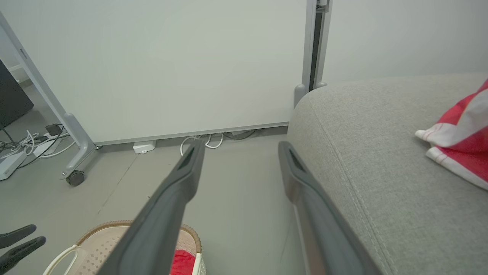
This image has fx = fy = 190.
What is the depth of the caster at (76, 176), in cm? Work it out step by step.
True size ≈ 6.7 cm
Endpoints: (70, 184), (82, 171)
Apparent size = sqrt((82 - 70)^2 + (184 - 171)^2) = 18 px
Depth = focal length * true size / apparent size = 190 * 6.7 / 18 = 70.7 cm
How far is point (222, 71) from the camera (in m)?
0.655
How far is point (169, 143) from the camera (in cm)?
89.3
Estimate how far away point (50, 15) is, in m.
0.536
